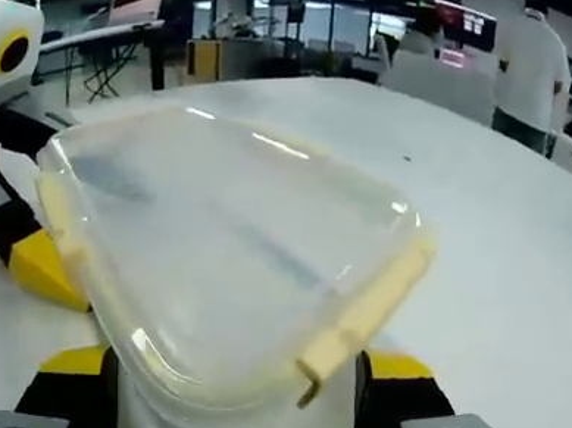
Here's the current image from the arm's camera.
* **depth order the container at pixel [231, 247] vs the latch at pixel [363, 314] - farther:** The container
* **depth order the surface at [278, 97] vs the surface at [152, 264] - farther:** The surface at [278, 97]
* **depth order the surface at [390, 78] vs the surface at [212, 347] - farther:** The surface at [390, 78]
